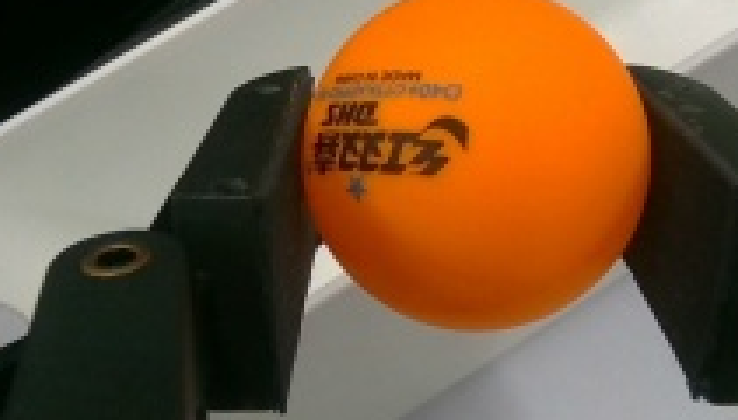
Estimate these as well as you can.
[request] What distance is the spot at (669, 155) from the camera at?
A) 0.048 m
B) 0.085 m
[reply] B
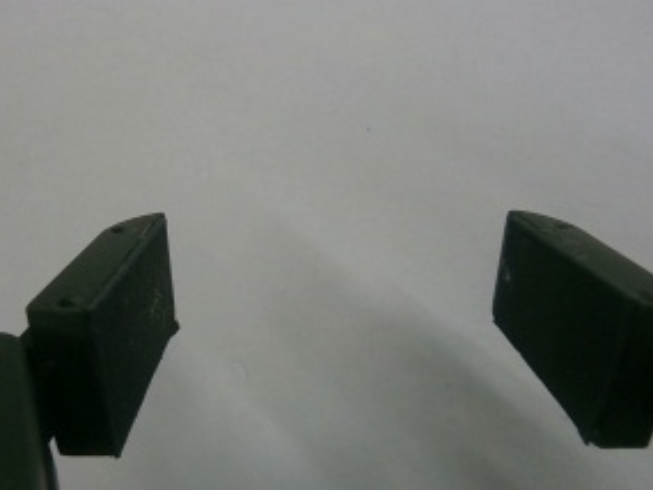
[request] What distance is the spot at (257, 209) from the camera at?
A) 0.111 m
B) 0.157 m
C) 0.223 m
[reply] B
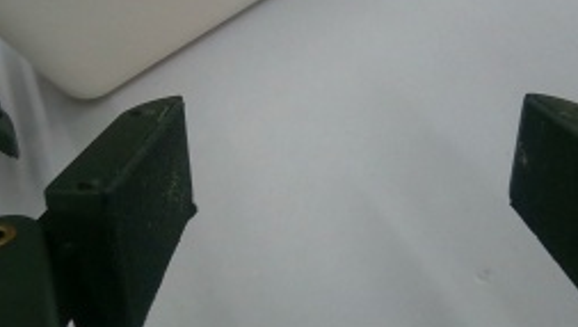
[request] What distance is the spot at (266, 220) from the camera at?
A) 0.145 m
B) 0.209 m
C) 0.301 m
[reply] B
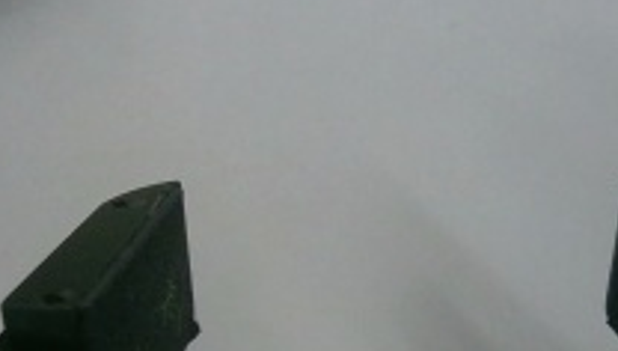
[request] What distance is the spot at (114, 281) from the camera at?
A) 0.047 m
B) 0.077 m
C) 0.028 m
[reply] B
